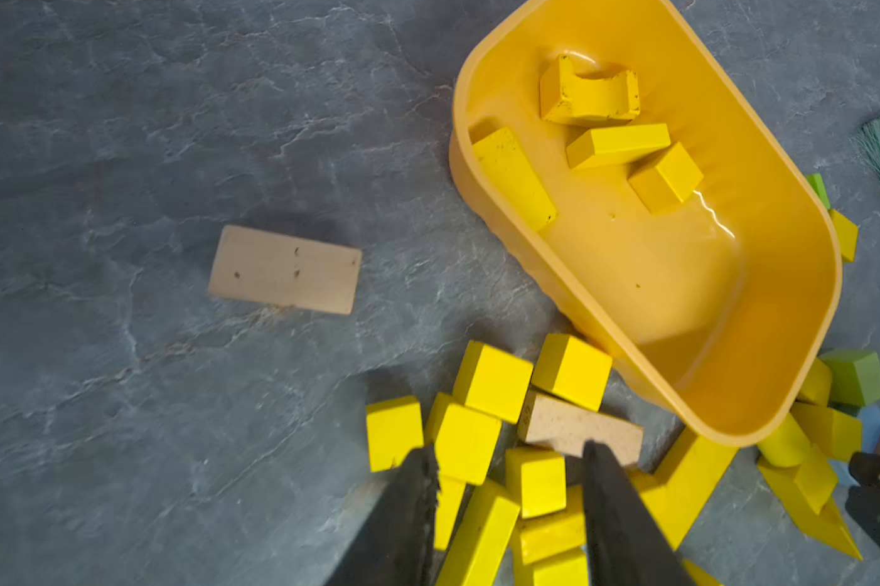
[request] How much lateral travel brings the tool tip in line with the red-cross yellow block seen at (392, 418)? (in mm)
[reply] 51 millimetres left.
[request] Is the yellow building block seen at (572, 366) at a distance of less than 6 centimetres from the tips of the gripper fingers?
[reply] No.
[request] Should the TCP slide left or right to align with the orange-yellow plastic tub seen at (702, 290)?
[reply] Right.
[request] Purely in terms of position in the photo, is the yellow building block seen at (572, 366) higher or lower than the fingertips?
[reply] Higher.
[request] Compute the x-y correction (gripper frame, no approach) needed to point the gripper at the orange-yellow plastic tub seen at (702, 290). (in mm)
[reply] 144 millimetres right and 83 millimetres down.
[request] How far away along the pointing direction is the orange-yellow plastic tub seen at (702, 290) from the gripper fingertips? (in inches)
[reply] Approximately 7.4 inches.
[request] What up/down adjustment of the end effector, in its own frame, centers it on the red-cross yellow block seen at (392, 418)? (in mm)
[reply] 76 millimetres down.
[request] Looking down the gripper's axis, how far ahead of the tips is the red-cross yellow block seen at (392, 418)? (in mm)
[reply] Approximately 79 millimetres.
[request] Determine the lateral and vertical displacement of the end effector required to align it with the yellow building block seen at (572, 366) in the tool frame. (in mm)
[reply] 39 millimetres right and 77 millimetres down.
